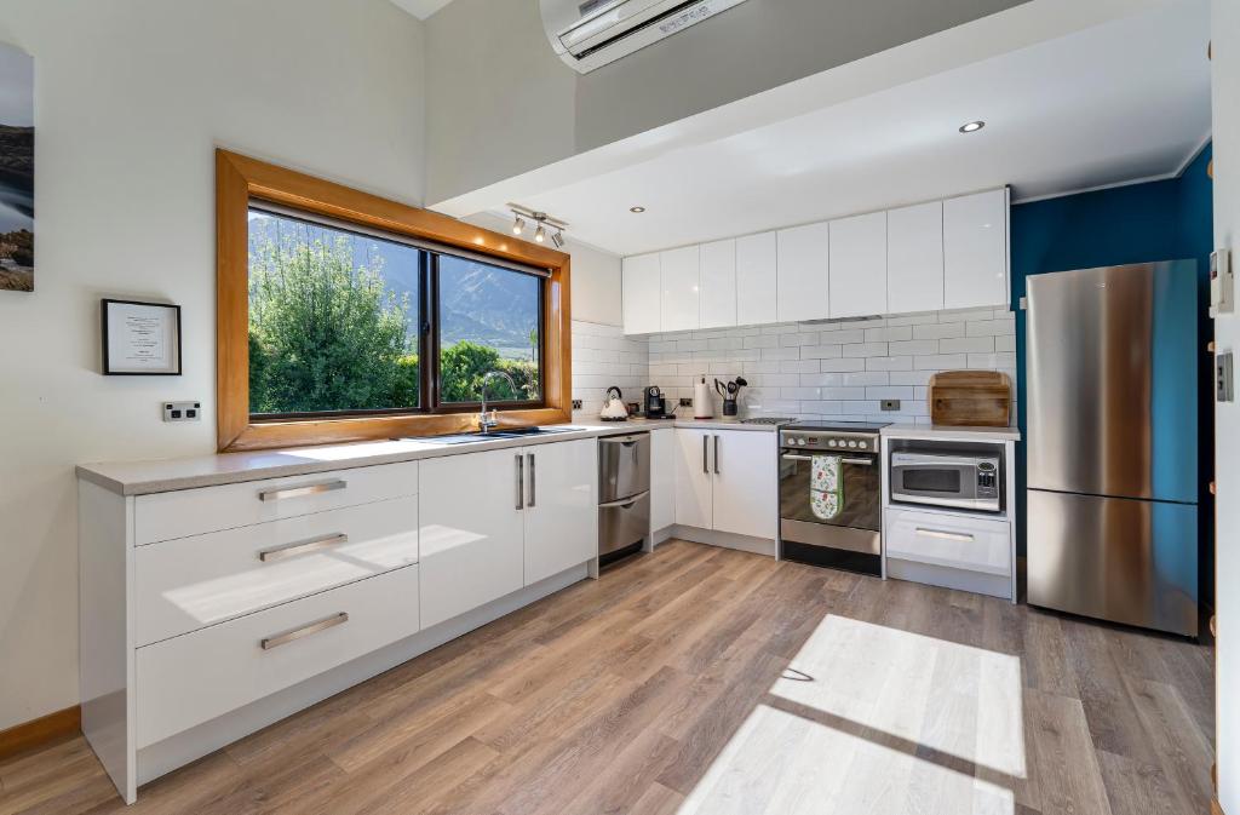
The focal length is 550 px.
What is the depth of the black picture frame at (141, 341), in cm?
187.2
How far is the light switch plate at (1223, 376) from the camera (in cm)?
131.2
